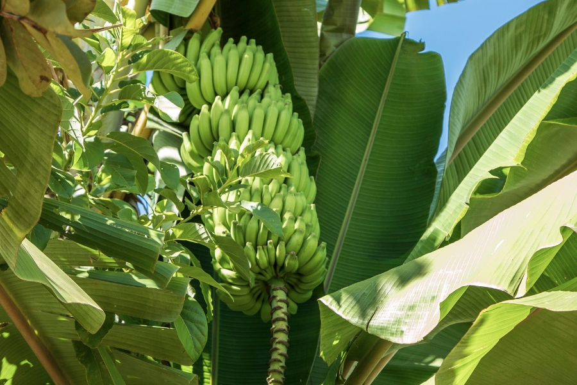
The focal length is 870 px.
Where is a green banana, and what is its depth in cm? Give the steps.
Pixel: (206, 78)
Opposite edges: (203, 52), (209, 102)
Span in pixels = √((209 − 203)² + (102 − 52)²) = 50 px
True span ≈ 14.0 cm
Distance from the camera = focal length × true span / span in pixels = 870 × 14.0 / 50 = 243.6 cm
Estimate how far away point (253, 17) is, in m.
2.654
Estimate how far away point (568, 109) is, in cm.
218.7
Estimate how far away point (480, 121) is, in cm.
275.7
